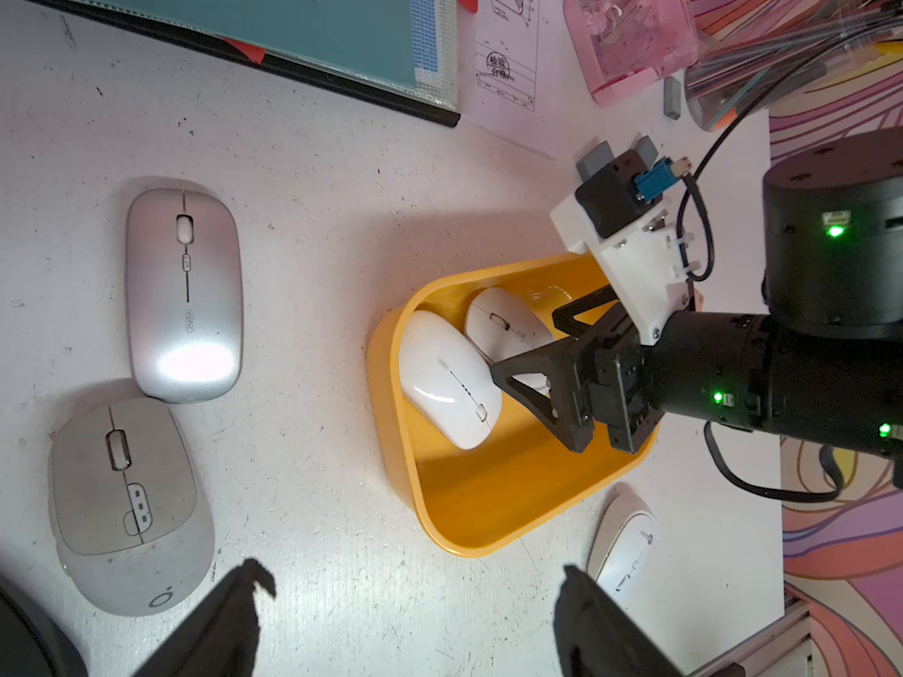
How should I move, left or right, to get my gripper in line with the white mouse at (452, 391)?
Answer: Easy: right.
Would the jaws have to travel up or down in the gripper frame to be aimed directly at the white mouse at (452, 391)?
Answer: It's down.
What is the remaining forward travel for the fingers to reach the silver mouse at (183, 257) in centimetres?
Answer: Roughly 16.4 centimetres ahead of the tips.
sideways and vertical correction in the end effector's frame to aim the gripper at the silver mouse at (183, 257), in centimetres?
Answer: Go 11.9 centimetres left and 2.6 centimetres up.
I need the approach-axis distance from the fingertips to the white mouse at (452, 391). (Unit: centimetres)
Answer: 19.2 centimetres from the fingertips.
